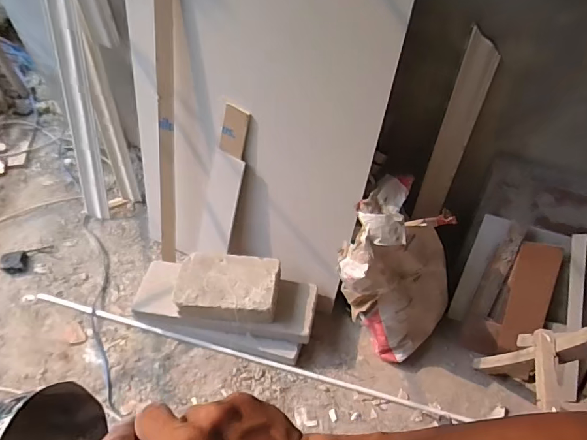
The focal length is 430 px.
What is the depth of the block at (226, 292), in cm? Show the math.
Edge pixels: (175, 282), (276, 292)
True span ~ 34.8 cm
Apparent span = sqrt((276 - 175)**2 + (292 - 282)**2) = 101 px
Depth = focal length * true span / apparent span = 430 * 34.8 / 101 = 148.2 cm
